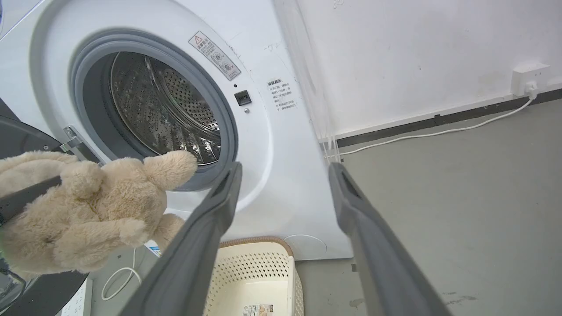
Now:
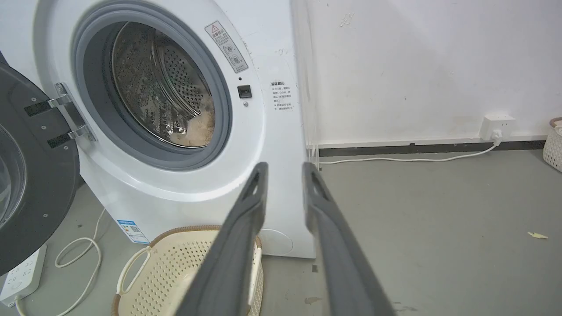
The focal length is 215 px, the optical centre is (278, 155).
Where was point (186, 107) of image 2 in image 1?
[196, 124]
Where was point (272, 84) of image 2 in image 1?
[269, 84]
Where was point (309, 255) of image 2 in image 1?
[346, 255]
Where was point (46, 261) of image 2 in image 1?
[94, 295]
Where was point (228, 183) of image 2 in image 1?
[248, 194]
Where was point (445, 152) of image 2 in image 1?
[476, 117]
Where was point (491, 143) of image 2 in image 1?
[527, 97]
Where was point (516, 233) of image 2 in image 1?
out of view
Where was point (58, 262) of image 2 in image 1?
[104, 295]
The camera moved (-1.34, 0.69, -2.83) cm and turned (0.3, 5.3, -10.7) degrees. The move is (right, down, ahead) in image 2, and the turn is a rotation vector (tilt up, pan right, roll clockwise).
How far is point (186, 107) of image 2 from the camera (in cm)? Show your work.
Match in image 1: (196, 124)
Lens distortion: small
With the camera's turn undone = (196, 124) rotated by (-0.3, -5.3, 10.7) degrees = (180, 107)
Shift in x = 180 - 186 = -6 px, too small to triangulate
Depth ≈ 62.3 cm
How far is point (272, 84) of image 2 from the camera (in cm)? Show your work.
Match in image 1: (269, 84)
Lens distortion: small
With the camera's turn undone = (269, 84) rotated by (-0.3, -5.3, 10.7) degrees = (262, 83)
Shift in x = 262 - 272 = -10 px
Pixels from centre = 262 - 278 = -16 px
Depth = (focal length * move right - pixels from centre * move ahead) / shift = (215 * (-1.34) - (-16) * (-2.83)) / (-10) = (-288.1 - 45.28) / (-10) = -333.38 / (-10) = 33.3 cm
